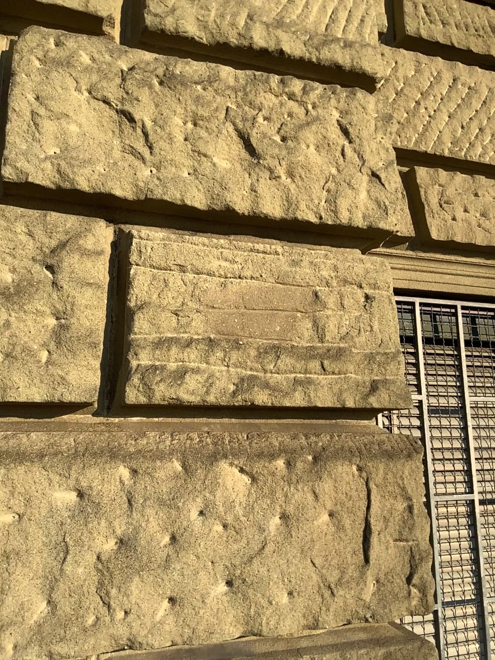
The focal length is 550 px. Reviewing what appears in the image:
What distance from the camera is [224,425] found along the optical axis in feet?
4.43

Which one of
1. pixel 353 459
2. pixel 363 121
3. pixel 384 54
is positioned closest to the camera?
pixel 353 459

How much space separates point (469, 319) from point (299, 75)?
1.19 m

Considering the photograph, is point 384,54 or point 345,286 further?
point 384,54

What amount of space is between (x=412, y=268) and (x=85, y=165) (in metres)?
1.29

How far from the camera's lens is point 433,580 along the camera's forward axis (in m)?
1.35

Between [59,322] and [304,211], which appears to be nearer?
[59,322]

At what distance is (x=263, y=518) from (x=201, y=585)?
195 mm

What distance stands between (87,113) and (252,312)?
0.64 m

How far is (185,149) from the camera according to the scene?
4.68ft

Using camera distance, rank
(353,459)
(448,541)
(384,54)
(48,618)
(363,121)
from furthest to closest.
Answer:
(448,541)
(384,54)
(363,121)
(353,459)
(48,618)

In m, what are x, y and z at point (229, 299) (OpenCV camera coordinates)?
(-0.04, -0.06, 1.40)

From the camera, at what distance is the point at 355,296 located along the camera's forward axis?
1.51 metres

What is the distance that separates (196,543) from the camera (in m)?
1.19

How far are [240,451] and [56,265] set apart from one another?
0.60m

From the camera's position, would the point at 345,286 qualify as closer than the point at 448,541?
Yes

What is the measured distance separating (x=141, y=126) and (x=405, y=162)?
1.13 m

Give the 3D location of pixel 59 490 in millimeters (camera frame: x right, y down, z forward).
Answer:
(-392, 350, 1148)

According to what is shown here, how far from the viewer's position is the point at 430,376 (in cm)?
222

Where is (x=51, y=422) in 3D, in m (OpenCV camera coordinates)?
(-0.43, 0.22, 1.22)

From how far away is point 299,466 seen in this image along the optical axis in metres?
1.31

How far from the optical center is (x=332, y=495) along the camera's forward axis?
52.0 inches

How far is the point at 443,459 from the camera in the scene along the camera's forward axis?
215cm
